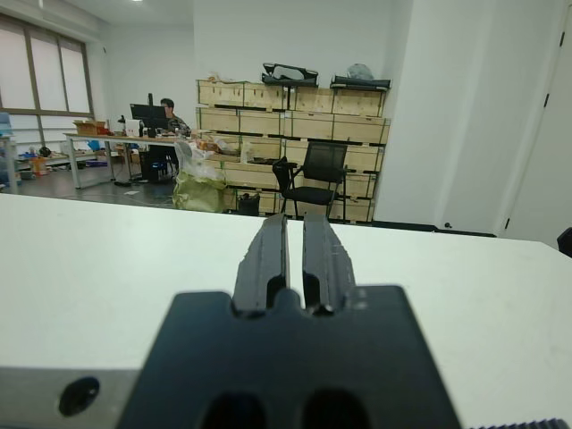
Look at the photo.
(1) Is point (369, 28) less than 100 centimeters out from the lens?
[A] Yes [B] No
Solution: B
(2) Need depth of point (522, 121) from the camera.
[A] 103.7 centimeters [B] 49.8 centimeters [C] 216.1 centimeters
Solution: C
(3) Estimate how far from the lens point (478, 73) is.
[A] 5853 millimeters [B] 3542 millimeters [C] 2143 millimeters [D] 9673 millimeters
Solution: C
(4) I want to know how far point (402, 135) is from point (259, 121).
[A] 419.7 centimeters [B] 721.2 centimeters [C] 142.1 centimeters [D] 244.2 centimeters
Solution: C
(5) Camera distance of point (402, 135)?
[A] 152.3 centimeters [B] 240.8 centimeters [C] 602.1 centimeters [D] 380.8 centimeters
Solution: B
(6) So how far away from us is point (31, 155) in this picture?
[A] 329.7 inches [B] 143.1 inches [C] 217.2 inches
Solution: B
